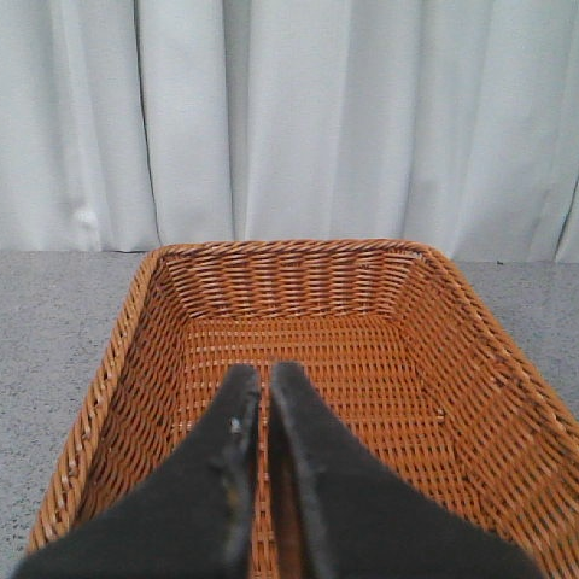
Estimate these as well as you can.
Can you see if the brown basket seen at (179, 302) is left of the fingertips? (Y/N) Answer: Y
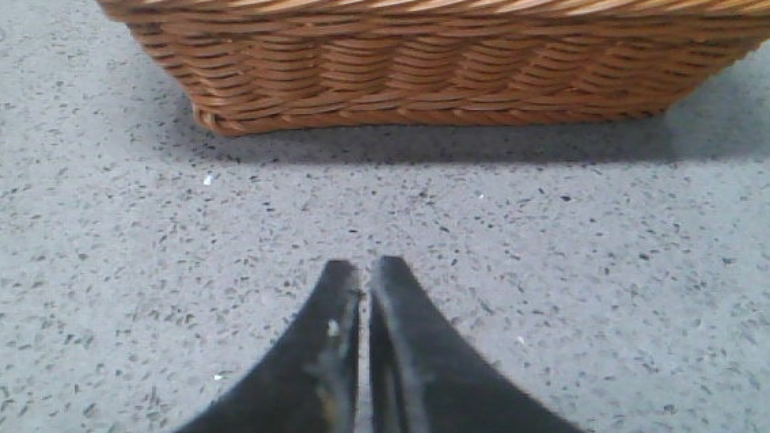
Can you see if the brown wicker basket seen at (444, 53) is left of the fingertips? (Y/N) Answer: N
